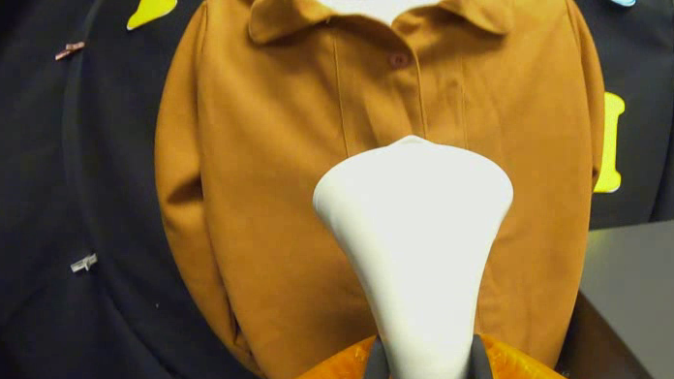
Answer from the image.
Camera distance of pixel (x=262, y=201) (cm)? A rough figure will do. 26 centimetres
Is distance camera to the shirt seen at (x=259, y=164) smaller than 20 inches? yes
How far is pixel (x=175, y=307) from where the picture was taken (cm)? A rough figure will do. 73 centimetres
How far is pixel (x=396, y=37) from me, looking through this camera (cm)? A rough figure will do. 21 centimetres
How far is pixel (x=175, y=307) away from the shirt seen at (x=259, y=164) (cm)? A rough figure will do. 72 centimetres
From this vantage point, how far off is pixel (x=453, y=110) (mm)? 230 millimetres
